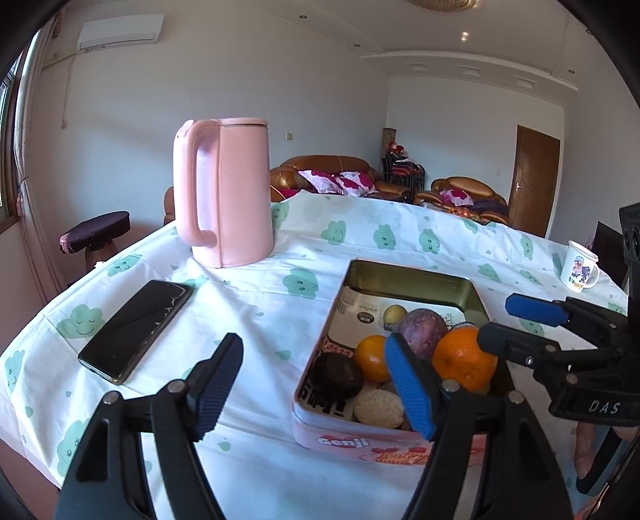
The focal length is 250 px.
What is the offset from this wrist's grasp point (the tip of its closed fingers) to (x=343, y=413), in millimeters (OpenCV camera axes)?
(22, 64, 21)

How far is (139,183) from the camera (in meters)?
1.63

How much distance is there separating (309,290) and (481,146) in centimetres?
460.2

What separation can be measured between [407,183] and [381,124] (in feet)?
4.55

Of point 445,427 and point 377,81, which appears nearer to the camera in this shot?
point 445,427

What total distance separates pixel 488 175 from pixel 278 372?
15.174 ft

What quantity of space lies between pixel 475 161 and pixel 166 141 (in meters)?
4.50

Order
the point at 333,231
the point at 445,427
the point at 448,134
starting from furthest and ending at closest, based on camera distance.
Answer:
1. the point at 448,134
2. the point at 333,231
3. the point at 445,427

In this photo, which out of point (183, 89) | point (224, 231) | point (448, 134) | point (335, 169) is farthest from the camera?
point (448, 134)

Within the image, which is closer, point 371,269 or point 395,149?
point 371,269

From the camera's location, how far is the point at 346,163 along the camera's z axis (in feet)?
10.49

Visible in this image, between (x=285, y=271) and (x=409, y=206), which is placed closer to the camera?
(x=285, y=271)

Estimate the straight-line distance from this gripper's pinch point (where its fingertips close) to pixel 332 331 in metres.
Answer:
0.10

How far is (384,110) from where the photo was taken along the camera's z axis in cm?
388.4

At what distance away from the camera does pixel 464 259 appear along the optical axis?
411 mm

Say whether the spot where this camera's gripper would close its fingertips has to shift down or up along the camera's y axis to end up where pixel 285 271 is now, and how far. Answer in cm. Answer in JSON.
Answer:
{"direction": "up", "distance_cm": 3.7}

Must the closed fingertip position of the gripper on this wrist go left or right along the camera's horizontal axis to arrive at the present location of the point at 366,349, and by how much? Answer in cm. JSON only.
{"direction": "right", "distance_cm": 4.0}

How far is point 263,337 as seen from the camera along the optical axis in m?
0.22

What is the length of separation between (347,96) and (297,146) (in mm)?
1411

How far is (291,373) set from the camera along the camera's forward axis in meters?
0.18

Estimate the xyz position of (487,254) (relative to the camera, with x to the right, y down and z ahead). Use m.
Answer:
(0.367, -0.040, 0.420)

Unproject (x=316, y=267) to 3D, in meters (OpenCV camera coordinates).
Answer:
(0.004, -0.009, 0.338)

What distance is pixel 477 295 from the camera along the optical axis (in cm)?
21.5

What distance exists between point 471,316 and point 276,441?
228 mm

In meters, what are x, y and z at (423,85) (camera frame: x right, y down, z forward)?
(2.079, -3.559, 3.245)

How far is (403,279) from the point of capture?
0.891ft

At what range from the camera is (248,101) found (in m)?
2.08
